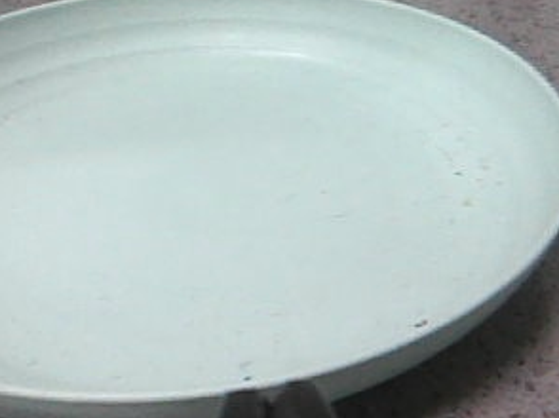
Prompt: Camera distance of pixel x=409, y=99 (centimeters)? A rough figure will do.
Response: approximately 29 centimeters

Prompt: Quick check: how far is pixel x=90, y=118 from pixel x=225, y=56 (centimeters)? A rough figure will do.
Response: approximately 5 centimeters

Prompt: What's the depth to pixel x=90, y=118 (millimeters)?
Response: approximately 297 millimeters

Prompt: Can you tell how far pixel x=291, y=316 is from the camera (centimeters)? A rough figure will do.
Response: approximately 22 centimeters

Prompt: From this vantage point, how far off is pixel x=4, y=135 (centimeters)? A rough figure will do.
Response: approximately 29 centimeters

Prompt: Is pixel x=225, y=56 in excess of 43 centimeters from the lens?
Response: no

